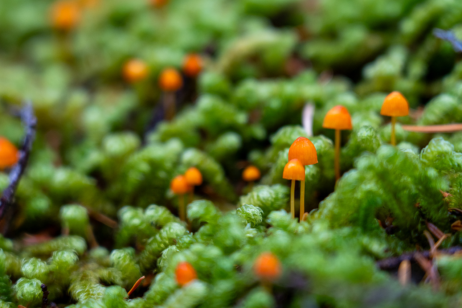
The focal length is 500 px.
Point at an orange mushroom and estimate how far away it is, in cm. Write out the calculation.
Location: (305, 158)
Endpoints: (301, 220), (302, 136)
Span in the image = √((302 - 301)² + (220 - 136)²) = 84 px
Physical span ≈ 2.7 cm
Distance from the camera = focal length · physical span / span in the image = 500 · 2.7 / 84 = 16.1 cm
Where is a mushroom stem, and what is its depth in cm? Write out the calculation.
Location: (337, 153)
Endpoints: (337, 129), (337, 180)
Span in the image = 180 - 129 = 51 px
Physical span ≈ 1.8 cm
Distance from the camera = focal length · physical span / span in the image = 500 · 1.8 / 51 = 17.6 cm
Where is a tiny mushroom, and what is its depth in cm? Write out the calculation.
Location: (338, 124)
Endpoints: (336, 180), (338, 105)
Span in the image = √((338 - 336)² + (180 - 105)²) = 75 px
Physical span ≈ 2.6 cm
Distance from the camera = focal length · physical span / span in the image = 500 · 2.6 / 75 = 17.3 cm
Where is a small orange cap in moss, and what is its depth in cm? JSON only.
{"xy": [0, 154], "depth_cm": 21.6}
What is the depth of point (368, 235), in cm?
15.1
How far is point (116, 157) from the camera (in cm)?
21.8
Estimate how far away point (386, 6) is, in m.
0.252
